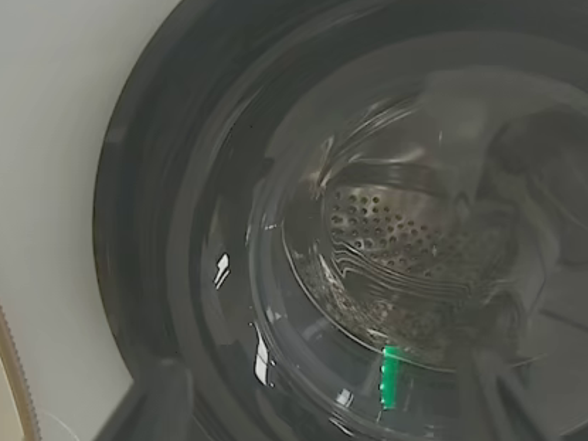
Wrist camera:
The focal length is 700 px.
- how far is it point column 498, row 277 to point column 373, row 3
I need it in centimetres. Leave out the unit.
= 21.7
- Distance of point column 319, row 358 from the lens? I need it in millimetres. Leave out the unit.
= 521
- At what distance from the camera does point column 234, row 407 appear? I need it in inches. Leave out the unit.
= 19.3
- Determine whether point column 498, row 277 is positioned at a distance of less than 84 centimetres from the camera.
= yep
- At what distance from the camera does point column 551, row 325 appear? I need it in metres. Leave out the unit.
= 0.468
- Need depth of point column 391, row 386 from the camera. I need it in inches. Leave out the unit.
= 20.5
